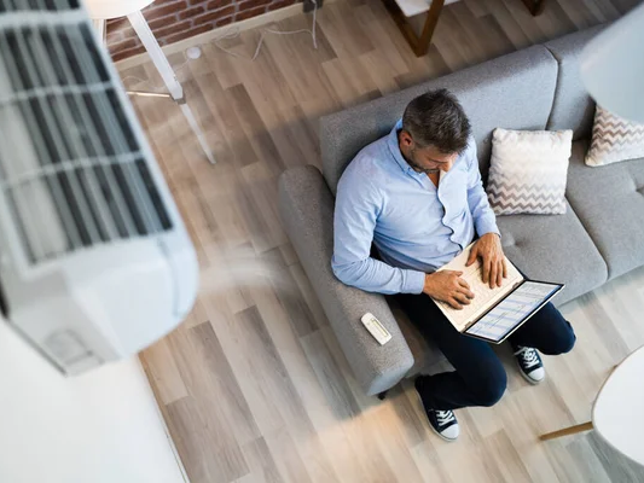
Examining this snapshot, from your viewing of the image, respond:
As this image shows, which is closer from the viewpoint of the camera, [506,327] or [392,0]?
[506,327]

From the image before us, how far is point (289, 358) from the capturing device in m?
2.14

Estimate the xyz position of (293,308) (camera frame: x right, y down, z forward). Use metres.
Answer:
(-0.11, 0.26, 2.21)

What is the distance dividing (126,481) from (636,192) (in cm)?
201

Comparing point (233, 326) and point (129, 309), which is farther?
point (233, 326)

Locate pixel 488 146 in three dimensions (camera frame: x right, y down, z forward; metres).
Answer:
(0.60, -0.34, 2.08)

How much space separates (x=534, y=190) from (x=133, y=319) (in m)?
1.78

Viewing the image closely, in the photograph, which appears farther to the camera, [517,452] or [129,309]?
[517,452]

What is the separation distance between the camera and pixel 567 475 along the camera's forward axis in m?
2.09

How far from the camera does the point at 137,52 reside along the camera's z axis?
2.49m

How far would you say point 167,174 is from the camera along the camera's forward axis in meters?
2.37

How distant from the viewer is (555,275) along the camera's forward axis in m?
1.99

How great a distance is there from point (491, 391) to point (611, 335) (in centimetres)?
80

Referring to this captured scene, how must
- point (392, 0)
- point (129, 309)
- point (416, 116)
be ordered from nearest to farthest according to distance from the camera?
point (129, 309), point (416, 116), point (392, 0)

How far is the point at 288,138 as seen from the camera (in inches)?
97.8

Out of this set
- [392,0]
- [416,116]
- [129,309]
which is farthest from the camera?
[392,0]

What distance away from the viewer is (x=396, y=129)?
1.68 metres

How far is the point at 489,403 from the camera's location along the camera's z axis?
1.87 m

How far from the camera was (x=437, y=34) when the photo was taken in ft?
9.23

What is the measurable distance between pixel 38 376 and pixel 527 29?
113 inches

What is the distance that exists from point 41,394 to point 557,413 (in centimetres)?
198

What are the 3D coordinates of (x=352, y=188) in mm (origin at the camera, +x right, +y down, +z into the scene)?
(87, -152, 1664)

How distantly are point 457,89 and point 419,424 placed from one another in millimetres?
1188
